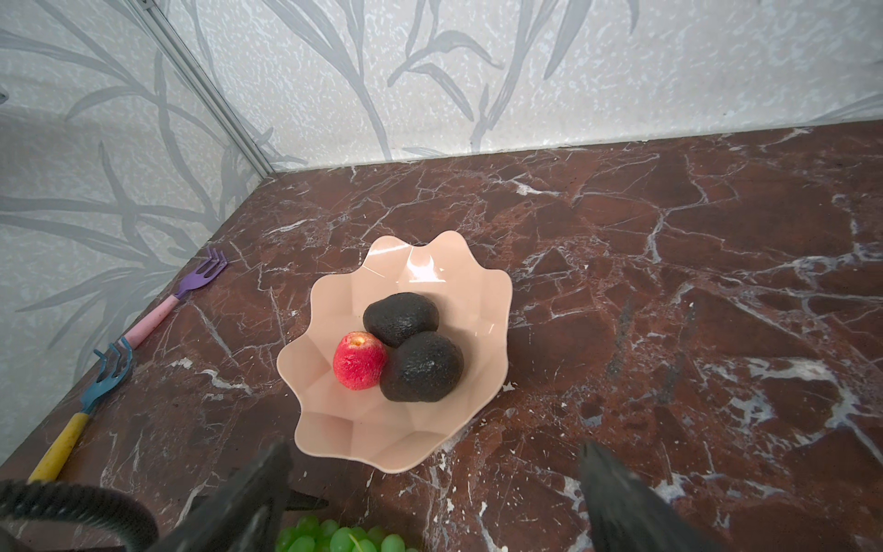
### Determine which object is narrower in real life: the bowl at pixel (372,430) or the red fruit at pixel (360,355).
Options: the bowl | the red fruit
the red fruit

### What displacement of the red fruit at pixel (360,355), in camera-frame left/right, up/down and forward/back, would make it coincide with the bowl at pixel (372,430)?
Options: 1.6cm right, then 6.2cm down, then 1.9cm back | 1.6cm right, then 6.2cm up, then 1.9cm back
1.6cm right, then 6.2cm down, then 1.9cm back

